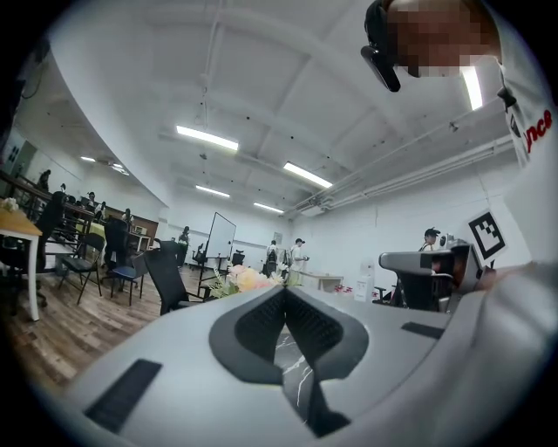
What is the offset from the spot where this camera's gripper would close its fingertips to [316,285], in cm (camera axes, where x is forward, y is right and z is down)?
(355.1, 107.5, 185.6)

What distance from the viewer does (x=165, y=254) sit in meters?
1.016

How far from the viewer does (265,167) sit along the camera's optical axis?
11.754ft

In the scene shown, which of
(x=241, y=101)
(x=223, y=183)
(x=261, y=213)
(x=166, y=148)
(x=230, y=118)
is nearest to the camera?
(x=241, y=101)

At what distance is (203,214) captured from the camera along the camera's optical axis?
4.919 m

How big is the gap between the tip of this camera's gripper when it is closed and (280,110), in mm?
2993

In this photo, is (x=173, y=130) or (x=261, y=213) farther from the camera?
(x=261, y=213)

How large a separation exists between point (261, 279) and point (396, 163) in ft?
12.816

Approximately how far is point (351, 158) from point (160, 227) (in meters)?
7.062

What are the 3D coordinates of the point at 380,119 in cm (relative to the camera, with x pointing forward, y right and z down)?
(181.1, 196.1, -202.3)

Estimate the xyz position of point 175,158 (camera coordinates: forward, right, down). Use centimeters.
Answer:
(338.7, -346.0, -208.5)

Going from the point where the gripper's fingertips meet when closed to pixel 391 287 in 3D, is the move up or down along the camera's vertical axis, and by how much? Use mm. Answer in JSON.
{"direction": "down", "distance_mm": 1316}

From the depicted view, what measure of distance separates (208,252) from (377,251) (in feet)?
12.036

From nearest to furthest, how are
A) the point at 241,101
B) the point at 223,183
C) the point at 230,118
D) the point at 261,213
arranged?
1. the point at 241,101
2. the point at 230,118
3. the point at 223,183
4. the point at 261,213

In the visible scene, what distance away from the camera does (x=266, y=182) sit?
4.381 meters

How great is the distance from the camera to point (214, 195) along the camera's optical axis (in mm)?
5258

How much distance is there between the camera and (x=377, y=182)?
284.3cm

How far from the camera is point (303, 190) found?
4.569 m

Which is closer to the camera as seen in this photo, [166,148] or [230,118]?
[230,118]

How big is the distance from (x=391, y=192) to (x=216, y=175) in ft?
17.585

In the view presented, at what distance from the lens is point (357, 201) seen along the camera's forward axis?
358.5cm

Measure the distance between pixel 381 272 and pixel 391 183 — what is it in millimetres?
1948

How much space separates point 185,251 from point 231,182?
3.069 meters

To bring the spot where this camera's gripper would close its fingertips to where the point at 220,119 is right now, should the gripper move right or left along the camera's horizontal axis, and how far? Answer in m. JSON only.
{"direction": "left", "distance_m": 1.345}

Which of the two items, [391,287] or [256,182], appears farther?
[256,182]

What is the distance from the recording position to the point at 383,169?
274.9cm

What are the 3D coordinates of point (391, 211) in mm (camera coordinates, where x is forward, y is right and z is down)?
(2584, 2646, -240)
